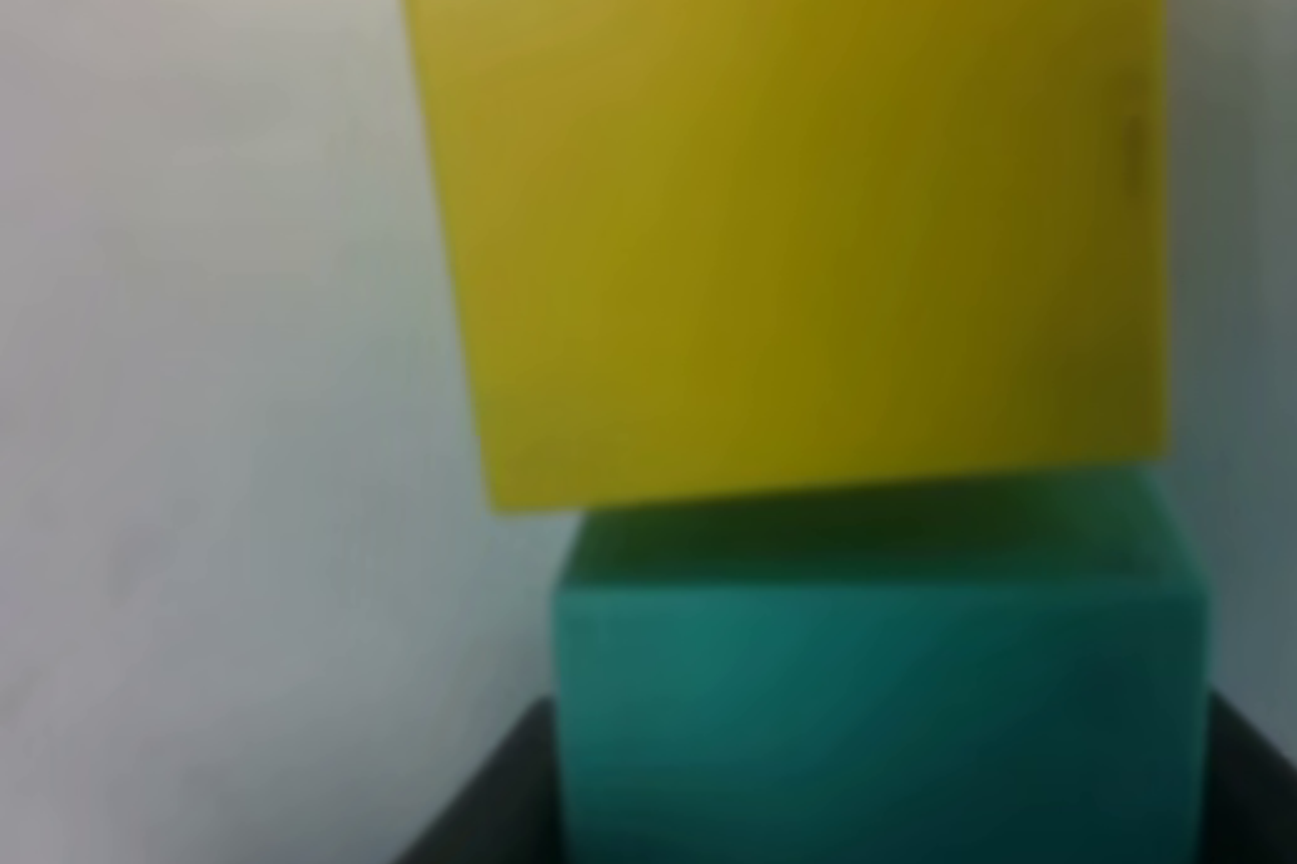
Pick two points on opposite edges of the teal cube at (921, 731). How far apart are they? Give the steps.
Real span ≈ 4.6 cm
Edge pixels: (557, 731), (1205, 731)
Span in pixels = 1205 − 557 = 648 px
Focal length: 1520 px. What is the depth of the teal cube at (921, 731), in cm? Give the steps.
Distance = focal length × real span / span in pixels = 1520 × 4.6 / 648 = 10.8 cm
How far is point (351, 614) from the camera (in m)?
0.14
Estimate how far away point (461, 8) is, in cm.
9.1
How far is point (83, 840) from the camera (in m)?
0.14
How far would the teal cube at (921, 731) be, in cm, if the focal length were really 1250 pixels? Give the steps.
Distance = focal length × real span / span in pixels = 1250 × 4.6 / 648 = 8.9 cm
